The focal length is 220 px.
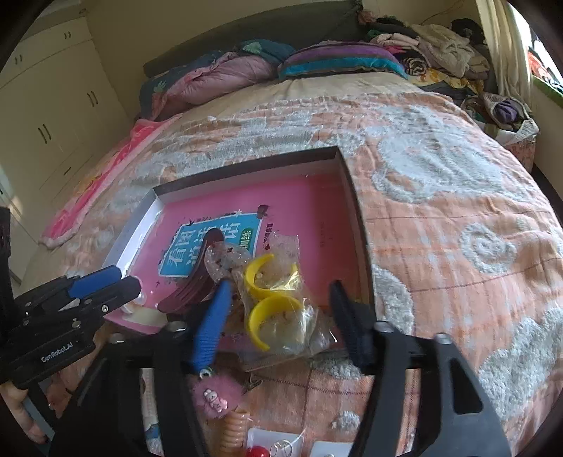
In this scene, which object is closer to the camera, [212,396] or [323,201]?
[212,396]

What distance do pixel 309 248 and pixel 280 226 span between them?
0.043 meters

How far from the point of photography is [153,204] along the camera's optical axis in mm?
314

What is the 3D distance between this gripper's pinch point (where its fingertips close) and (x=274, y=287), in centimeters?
0.5

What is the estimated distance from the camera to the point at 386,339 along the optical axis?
6.5cm

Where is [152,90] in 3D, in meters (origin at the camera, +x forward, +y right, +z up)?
(0.944, -0.780, 0.857)

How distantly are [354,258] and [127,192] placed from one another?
52.7cm

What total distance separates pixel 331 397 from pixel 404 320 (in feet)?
0.251

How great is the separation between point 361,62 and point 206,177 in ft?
3.109

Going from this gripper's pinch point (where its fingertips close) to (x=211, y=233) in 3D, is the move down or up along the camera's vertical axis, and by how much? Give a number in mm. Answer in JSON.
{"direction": "up", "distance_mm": 33}

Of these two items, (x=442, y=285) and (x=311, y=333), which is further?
(x=442, y=285)

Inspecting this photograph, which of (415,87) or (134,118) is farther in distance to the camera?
(134,118)

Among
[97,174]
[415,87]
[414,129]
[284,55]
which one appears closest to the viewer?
[414,129]

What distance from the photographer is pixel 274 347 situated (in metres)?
0.109

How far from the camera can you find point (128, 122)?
206.7cm

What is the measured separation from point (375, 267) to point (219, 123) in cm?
54.9

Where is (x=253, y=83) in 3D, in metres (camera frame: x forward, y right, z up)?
(1.012, -0.151, 0.828)

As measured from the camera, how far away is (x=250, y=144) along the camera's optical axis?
1.273 ft

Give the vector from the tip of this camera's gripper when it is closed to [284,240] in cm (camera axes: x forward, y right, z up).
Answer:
(4.2, 0.2, 2.8)

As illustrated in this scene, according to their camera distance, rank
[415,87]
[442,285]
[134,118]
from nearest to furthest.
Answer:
1. [442,285]
2. [415,87]
3. [134,118]

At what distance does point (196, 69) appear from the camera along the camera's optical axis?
2.999ft

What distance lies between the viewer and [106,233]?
13.21 inches

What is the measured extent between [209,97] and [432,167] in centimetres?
121.2

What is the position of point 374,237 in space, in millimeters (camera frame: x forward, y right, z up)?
(187, 88, -7)

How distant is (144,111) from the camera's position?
1.025 meters

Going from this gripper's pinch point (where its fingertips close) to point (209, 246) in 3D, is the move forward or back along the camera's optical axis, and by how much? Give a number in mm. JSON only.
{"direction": "forward", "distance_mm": 62}

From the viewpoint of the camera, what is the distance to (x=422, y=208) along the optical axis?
0.192 m
